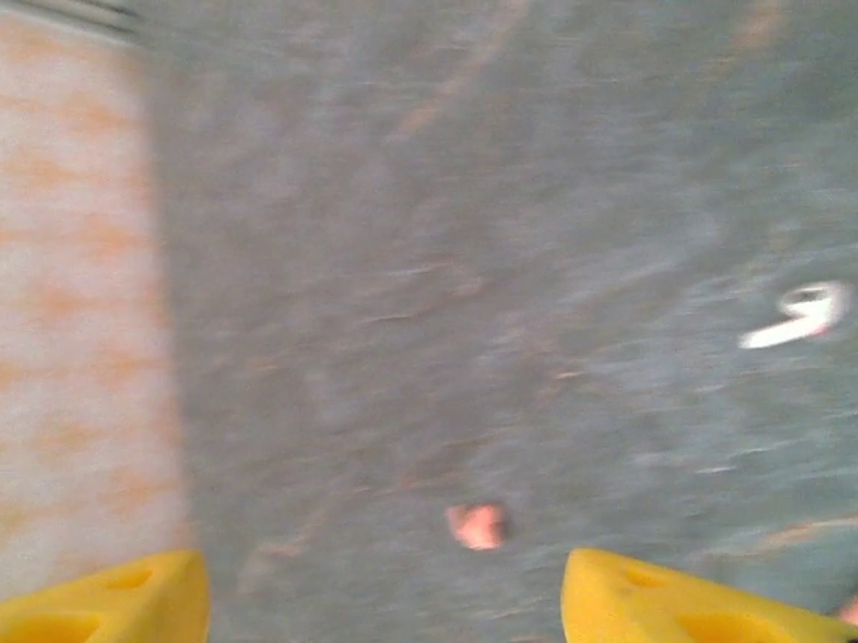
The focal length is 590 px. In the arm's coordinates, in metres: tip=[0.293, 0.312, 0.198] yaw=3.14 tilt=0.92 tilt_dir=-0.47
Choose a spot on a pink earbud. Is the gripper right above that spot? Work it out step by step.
Pink earbud: at (478, 523)
Where the gripper would land: (769, 423)
Error right in the picture ≈ -0.125 m
Error up in the picture ≈ -0.069 m
Picture right, in the arm's axes = (cos(yaw), sin(yaw)) = (cos(3.14), sin(3.14)) = (-1.000, 0.002)
Picture up, in the arm's axes = (-sin(yaw), cos(yaw)) = (-0.002, -1.000)
Move = error right × picture right + error up × picture up = -0.125 × (-1.000, 0.002) + (-0.069) × (-0.002, -1.000) = (0.125, 0.069) m
Goal = tip + move = (0.293, 0.312) + (0.125, 0.069) = (0.418, 0.381) m
Distance to move = √(0.125² + 0.069²) = 0.143 m
Lined up (within 0.02 m)? 0.143 ≥ 0.02, so no
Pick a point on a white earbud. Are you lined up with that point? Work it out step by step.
White earbud: at (798, 316)
Where the gripper would land: (769, 423)
Error right in the picture ≈ 0.007 m
Error up in the picture ≈ 0.039 m
Picture right, in the arm's axes = (cos(yaw), sin(yaw)) = (cos(3.14), sin(3.14)) = (-1.000, 0.002)
Picture up, in the arm's axes = (-sin(yaw), cos(yaw)) = (-0.002, -1.000)
Move = error right × picture right + error up × picture up = 0.007 × (-1.000, 0.002) + 0.039 × (-0.002, -1.000) = (-0.007, -0.039) m
Goal = tip + move = (0.293, 0.312) + (-0.007, -0.039) = (0.286, 0.273) m
Distance to move = √((-0.007)² + (-0.039)²) = 0.040 m
Lined up (within 0.02 m)? 0.040 ≥ 0.02, so no
